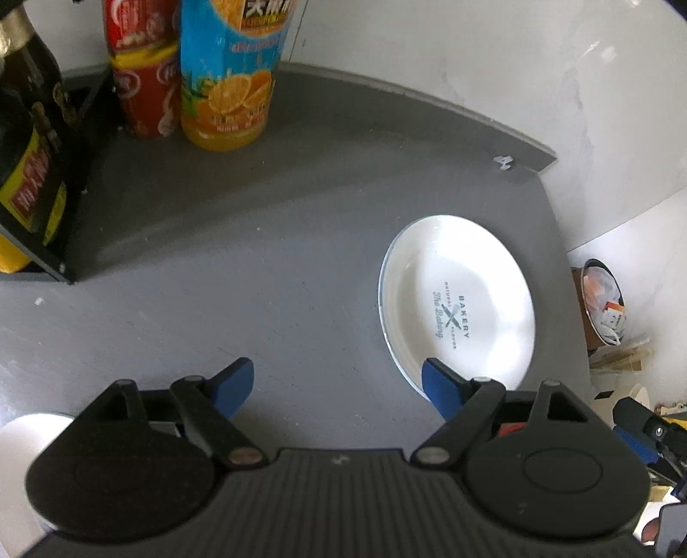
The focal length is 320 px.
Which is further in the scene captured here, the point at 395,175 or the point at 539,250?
the point at 539,250

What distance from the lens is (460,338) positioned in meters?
0.273

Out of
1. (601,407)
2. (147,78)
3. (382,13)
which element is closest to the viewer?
(147,78)

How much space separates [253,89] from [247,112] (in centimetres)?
2.3

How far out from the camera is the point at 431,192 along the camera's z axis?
323 millimetres

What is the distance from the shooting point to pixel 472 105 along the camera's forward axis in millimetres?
325

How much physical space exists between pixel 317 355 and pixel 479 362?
0.151 metres

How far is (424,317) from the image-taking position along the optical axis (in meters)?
0.267

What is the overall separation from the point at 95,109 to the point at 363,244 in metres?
0.271

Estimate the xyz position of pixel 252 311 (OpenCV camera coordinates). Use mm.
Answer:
(-63, 19, 228)

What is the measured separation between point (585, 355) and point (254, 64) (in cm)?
50.0

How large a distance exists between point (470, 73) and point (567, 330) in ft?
1.104

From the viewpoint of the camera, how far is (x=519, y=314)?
28.3 cm

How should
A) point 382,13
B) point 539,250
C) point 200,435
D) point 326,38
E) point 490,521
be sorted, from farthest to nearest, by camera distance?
1. point 539,250
2. point 326,38
3. point 382,13
4. point 200,435
5. point 490,521

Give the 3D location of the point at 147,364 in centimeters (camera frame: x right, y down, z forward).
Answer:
(-13.5, 5.5, 19.2)

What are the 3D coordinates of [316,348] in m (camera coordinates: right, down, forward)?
(-0.017, 0.046, 0.234)

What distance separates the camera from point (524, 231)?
1.190ft

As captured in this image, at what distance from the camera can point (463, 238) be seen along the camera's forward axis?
0.288 metres

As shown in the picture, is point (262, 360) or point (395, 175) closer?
point (262, 360)

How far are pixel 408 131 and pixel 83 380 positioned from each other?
40.3 cm

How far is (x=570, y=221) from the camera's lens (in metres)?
0.642

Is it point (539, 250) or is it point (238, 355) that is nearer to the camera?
point (238, 355)

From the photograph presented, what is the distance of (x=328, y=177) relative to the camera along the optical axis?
286 millimetres
